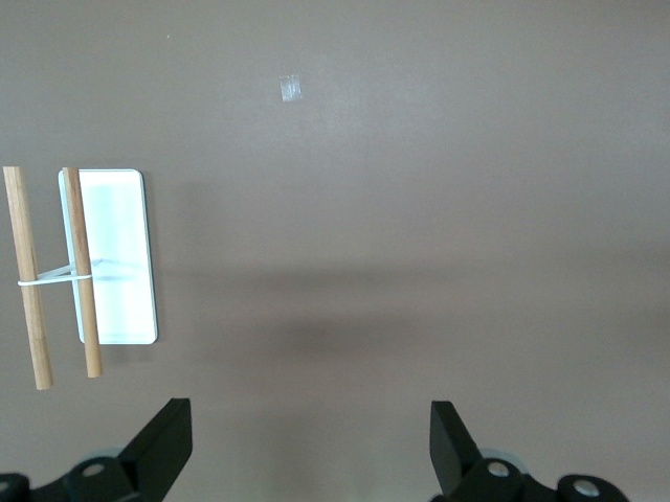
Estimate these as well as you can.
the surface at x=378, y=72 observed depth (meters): 0.51
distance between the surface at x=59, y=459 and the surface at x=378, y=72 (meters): 0.73
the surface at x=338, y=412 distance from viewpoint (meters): 0.60
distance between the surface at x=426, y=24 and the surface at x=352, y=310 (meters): 0.38
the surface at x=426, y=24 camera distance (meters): 0.50
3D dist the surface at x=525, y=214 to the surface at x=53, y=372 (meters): 0.70
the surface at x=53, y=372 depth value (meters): 0.59
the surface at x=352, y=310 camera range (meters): 0.57
